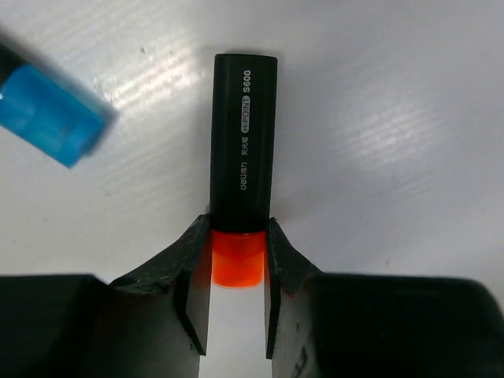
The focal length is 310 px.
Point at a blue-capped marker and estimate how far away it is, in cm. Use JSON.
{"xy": [39, 110], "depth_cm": 11.4}
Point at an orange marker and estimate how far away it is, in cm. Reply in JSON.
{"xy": [244, 76], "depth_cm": 11.5}
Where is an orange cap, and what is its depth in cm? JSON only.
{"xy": [237, 252], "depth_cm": 13.8}
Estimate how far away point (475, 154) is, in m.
0.15
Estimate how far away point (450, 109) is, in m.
0.14
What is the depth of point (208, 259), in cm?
12.6
